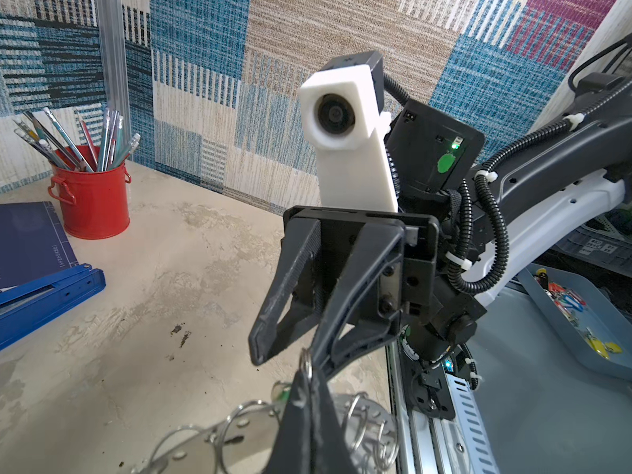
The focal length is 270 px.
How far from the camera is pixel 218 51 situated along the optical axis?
55.8 cm

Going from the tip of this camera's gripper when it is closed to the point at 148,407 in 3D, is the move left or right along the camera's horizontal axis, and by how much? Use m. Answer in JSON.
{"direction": "left", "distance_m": 0.177}

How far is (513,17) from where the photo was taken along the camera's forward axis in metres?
0.469

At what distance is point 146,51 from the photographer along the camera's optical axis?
1.897 feet

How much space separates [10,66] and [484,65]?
2.776 feet

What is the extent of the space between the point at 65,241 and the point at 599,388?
965 millimetres

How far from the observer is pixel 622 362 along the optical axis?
598 mm

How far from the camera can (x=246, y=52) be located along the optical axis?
0.551m

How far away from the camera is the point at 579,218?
31.7 cm

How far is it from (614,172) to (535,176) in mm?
108

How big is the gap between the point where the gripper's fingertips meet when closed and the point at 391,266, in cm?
7.3

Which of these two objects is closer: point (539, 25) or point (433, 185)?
point (433, 185)

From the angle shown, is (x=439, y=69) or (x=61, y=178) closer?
(x=61, y=178)

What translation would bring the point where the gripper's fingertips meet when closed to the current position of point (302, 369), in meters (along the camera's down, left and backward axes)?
(-0.006, 0.001, 0.004)

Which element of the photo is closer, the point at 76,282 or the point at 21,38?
the point at 76,282

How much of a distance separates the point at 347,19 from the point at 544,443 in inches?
28.57

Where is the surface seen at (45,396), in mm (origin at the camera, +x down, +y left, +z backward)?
(151, 274, -264)

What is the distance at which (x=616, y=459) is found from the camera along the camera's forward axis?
42.0 cm

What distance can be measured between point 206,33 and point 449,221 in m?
0.608

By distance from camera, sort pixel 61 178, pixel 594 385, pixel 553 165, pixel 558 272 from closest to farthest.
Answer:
pixel 553 165, pixel 61 178, pixel 594 385, pixel 558 272

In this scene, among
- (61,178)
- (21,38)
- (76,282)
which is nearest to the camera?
(76,282)

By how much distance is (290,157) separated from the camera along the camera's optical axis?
0.654m

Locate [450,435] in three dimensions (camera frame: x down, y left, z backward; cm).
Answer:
(24.7, -18.0, -37.0)

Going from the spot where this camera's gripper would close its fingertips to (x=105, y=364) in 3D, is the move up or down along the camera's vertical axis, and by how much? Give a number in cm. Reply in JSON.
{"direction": "down", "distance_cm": 8.9}

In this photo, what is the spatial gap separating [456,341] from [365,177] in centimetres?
32.4

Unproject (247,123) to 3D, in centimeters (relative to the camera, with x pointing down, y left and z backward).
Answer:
(-25.7, 16.6, -62.6)

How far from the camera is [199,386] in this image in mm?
316
